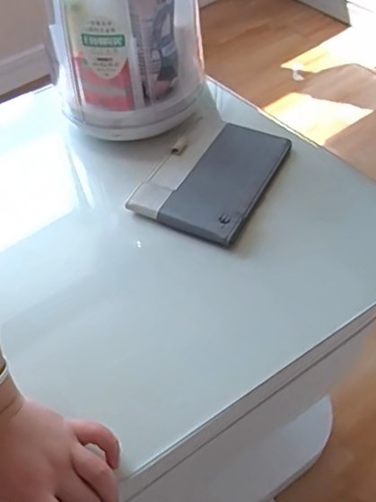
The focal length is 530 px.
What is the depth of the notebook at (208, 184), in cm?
60.7
